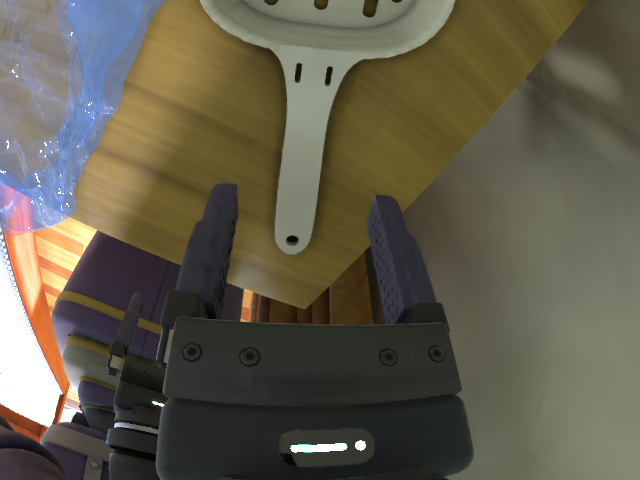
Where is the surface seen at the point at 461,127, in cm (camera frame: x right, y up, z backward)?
(9.5, 7.6, -18.4)

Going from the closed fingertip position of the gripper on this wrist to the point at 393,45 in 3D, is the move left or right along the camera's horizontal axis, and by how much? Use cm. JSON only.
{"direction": "right", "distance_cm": 4.3}

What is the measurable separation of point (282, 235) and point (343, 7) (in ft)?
0.509

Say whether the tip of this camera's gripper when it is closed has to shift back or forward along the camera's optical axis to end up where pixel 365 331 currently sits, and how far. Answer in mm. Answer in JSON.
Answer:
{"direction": "back", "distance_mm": 58}

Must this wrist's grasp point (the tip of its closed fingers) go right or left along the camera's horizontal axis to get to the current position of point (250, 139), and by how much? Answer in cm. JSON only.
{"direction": "left", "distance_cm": 3.7}

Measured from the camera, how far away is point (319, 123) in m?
0.158

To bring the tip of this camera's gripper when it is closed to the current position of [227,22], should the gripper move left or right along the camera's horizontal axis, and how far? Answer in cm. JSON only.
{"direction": "left", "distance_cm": 3.7}

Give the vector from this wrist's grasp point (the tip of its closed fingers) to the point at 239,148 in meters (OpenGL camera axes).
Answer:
(-0.045, 0.043, -0.058)

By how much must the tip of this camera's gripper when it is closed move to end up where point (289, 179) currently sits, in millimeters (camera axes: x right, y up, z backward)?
(-12, 21, -56)

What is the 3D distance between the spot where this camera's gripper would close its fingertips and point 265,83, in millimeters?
84

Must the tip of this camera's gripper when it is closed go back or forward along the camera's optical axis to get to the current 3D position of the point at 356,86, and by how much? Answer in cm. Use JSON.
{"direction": "forward", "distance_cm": 3.6}

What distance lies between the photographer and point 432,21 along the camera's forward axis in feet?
0.393

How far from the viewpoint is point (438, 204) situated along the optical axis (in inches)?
22.36

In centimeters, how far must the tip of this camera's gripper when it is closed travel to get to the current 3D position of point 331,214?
10.0

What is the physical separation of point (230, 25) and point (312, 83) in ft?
0.164

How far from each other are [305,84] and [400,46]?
51 mm

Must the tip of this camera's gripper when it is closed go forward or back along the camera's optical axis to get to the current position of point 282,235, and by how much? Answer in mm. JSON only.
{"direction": "forward", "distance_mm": 93}

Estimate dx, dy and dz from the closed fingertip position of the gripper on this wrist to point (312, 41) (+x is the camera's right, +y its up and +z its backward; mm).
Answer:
(3, 83, -3)

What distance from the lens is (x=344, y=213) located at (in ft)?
0.750

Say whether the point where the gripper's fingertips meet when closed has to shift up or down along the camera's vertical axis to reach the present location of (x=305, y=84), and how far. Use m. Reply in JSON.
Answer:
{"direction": "up", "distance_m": 0.062}
